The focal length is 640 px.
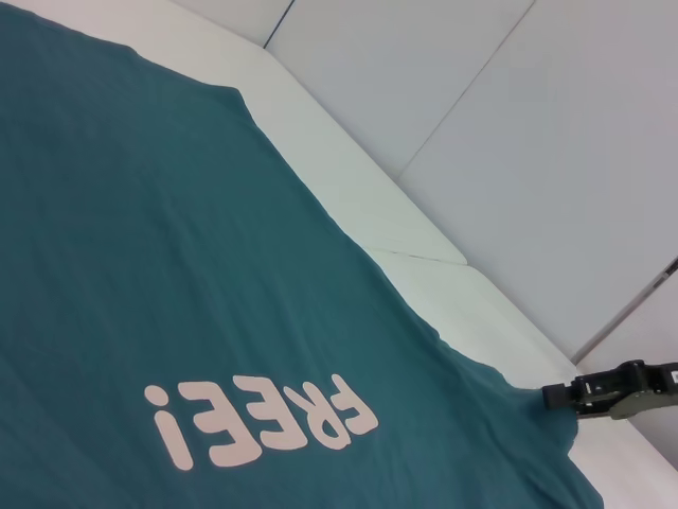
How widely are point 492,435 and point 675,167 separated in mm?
443

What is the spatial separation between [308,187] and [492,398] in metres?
0.311

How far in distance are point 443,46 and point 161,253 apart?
2.202 ft

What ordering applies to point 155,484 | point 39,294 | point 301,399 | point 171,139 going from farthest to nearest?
point 171,139 → point 301,399 → point 39,294 → point 155,484

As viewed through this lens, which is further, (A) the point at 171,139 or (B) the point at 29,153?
(A) the point at 171,139

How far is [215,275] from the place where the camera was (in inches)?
17.85

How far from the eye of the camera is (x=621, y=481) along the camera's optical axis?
61.8cm

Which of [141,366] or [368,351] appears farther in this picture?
[368,351]

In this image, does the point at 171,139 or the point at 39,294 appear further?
the point at 171,139

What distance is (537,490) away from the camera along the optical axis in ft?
1.620

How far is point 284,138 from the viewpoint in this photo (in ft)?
2.692

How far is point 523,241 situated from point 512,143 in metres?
0.136

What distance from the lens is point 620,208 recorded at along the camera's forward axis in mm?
801

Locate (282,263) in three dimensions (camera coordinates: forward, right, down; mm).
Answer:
(534, -41, 4)

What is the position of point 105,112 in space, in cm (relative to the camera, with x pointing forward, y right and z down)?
(54.9, -19.1, -12.3)

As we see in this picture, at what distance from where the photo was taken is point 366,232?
28.77 inches

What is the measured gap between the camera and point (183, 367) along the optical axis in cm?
35.8

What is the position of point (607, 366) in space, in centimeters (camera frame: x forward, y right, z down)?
(80.9, 34.2, 13.4)

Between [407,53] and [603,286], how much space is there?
1.491 feet

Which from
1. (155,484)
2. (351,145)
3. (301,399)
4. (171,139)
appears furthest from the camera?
(351,145)

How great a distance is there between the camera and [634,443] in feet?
2.406

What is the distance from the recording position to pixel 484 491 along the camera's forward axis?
0.448 metres

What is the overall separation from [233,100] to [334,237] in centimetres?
24.2
